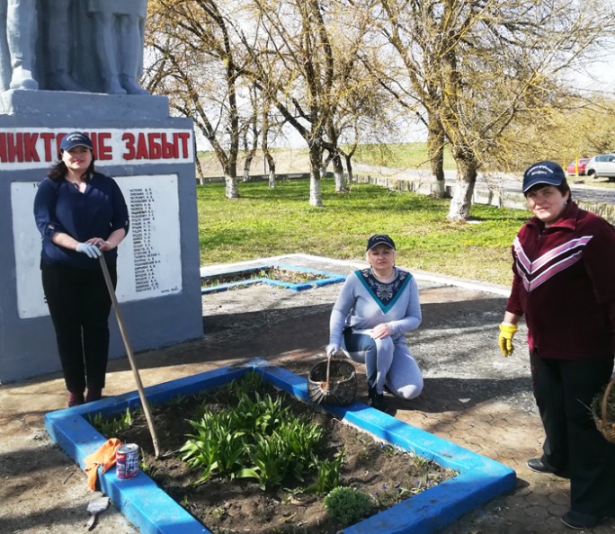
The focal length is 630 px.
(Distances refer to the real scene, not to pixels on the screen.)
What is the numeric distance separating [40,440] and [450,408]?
8.64 ft

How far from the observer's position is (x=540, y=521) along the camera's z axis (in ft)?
9.46

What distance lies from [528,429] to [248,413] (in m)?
1.74

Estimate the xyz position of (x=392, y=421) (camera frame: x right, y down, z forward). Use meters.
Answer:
(0.50, 0.91, 3.70)

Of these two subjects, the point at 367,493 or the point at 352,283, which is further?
the point at 352,283

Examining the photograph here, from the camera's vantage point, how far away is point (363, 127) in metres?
20.0

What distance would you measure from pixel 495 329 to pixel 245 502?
3.82 meters

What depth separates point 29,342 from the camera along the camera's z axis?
488 cm

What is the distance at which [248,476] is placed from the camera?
3164 mm

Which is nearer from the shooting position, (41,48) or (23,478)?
(23,478)

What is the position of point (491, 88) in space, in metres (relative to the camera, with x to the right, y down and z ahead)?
(3.77, -3.65, 12.84)

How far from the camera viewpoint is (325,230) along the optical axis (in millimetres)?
14164

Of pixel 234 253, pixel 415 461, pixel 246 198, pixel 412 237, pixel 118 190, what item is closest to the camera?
pixel 415 461

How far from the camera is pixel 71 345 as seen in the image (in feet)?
13.5

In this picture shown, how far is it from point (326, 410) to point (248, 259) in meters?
6.67

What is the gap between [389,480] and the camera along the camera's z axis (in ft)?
10.5

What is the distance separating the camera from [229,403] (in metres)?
4.20

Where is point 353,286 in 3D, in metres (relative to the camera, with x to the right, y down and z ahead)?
(0.31, 0.13, 4.18)

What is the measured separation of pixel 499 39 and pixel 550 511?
495 inches

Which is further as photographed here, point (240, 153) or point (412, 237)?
point (240, 153)

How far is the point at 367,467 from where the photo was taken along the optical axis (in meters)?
3.35

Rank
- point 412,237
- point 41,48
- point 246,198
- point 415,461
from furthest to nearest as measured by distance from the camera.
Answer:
1. point 246,198
2. point 412,237
3. point 41,48
4. point 415,461

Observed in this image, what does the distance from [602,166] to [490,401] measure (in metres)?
35.5
